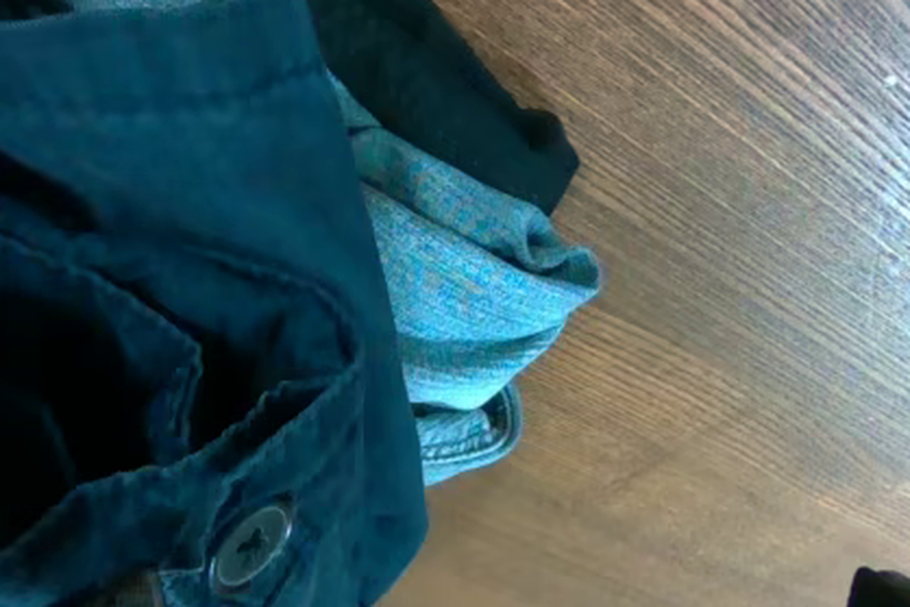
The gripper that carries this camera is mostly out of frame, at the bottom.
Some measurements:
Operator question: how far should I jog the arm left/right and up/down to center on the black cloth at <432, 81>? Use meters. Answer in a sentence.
Before approaching the black cloth at <432, 81>, the arm must first move 0.019 metres left and 0.059 metres up.

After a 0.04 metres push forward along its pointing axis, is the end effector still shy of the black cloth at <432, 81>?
Yes.

